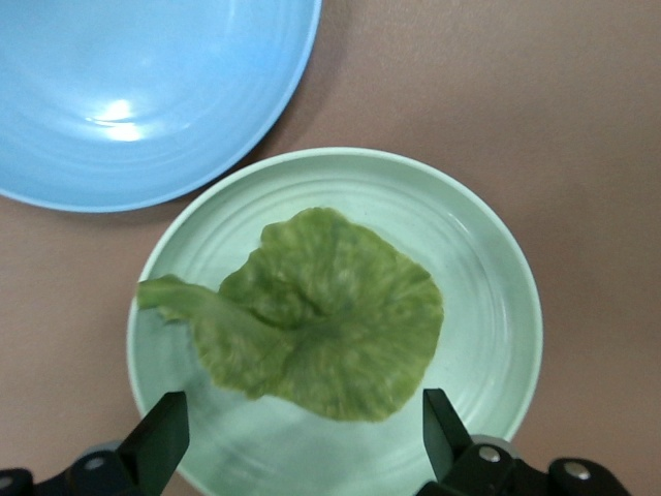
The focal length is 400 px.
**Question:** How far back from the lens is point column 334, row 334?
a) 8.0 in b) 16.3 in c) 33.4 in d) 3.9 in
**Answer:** a) 8.0 in

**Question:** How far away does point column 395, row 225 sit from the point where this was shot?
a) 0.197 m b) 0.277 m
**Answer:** a) 0.197 m

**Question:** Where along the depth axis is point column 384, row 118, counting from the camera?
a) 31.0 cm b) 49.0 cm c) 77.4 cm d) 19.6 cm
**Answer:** d) 19.6 cm

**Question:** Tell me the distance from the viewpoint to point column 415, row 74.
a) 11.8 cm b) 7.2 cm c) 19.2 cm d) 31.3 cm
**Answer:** c) 19.2 cm

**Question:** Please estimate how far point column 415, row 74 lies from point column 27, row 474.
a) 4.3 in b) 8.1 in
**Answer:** b) 8.1 in

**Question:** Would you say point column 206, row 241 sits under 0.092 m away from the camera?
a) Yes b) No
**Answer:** b) No

